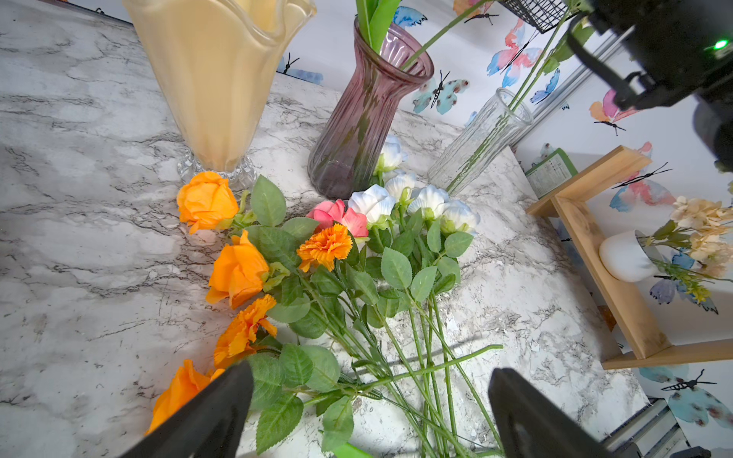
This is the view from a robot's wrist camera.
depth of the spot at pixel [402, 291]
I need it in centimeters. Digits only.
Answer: 34.2
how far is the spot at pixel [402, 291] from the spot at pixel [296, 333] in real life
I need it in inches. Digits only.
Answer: 5.5
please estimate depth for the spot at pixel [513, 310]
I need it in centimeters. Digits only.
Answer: 48.1
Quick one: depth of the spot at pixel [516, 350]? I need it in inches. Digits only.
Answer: 17.3
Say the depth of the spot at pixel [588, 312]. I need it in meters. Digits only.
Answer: 0.582
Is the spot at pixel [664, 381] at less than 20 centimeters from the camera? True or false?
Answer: False.
